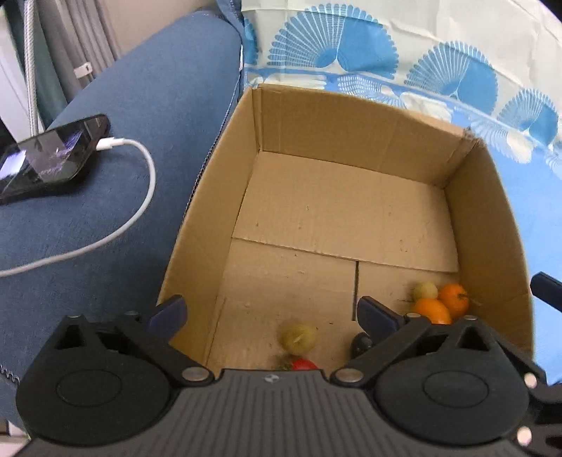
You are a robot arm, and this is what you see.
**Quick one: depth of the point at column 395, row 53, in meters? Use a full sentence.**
The point at column 395, row 53 lies at roughly 0.399 m from the camera.

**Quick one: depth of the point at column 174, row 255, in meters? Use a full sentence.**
The point at column 174, row 255 lies at roughly 0.165 m from the camera.

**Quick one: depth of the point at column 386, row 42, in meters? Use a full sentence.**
The point at column 386, row 42 lies at roughly 0.385 m from the camera.

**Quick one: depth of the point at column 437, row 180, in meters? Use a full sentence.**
The point at column 437, row 180 lies at roughly 0.304 m from the camera.

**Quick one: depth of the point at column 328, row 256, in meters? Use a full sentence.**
The point at column 328, row 256 lies at roughly 0.273 m from the camera.

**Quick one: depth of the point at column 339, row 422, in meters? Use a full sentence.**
The point at column 339, row 422 lies at roughly 0.043 m from the camera.

